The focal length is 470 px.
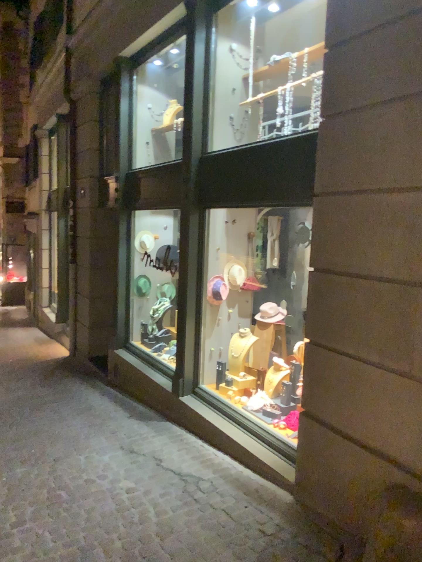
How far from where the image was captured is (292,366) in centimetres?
443

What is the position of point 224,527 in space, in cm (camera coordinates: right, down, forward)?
(8, 152, 281)

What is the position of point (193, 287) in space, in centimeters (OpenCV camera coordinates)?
(-17, 13, 463)

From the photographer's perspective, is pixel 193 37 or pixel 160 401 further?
pixel 160 401

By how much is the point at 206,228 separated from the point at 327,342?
211cm

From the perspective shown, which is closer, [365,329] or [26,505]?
[365,329]

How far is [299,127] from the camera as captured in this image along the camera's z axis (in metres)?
3.76

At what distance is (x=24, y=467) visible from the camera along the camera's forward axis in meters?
3.67

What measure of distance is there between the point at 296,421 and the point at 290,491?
0.58 metres

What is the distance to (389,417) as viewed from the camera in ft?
8.11

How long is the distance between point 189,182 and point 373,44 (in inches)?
88.3

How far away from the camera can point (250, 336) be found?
4730 millimetres

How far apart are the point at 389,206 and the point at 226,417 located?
251 centimetres

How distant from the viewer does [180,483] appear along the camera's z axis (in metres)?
3.38

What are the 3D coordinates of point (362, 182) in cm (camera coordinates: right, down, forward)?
(85, -52, 260)

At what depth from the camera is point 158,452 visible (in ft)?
12.8

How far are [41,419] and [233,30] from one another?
4312mm

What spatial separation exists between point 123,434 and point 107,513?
1316 millimetres

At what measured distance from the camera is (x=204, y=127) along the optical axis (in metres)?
4.45

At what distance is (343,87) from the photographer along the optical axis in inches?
107

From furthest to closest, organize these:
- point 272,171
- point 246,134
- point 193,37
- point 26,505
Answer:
1. point 246,134
2. point 193,37
3. point 272,171
4. point 26,505

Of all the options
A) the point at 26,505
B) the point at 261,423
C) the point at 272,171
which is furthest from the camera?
the point at 261,423

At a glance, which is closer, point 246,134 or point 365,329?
point 365,329
